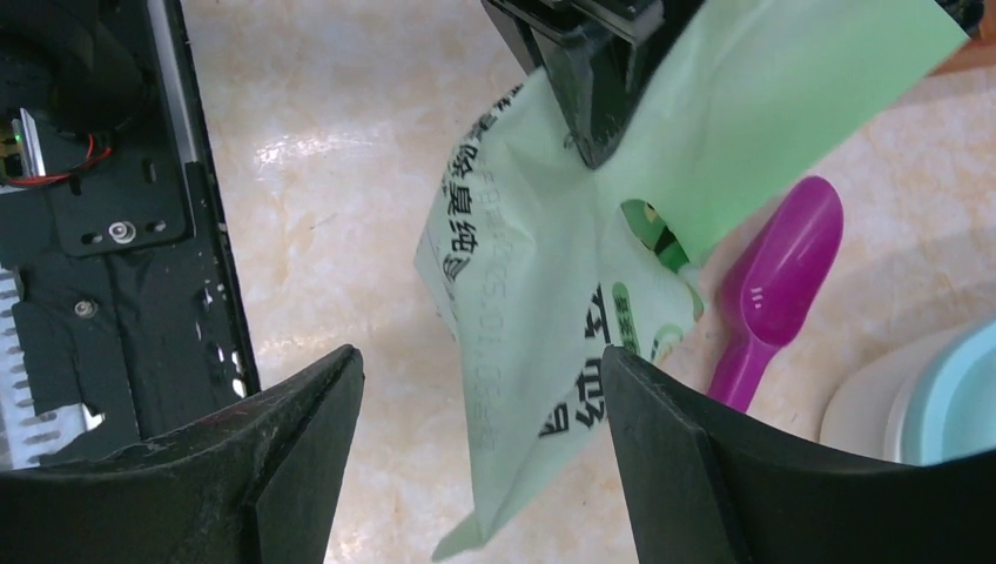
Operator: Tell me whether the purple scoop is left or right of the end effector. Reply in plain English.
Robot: Going by the photo, right.
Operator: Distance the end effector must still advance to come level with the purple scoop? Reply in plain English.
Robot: Close to 149 mm.
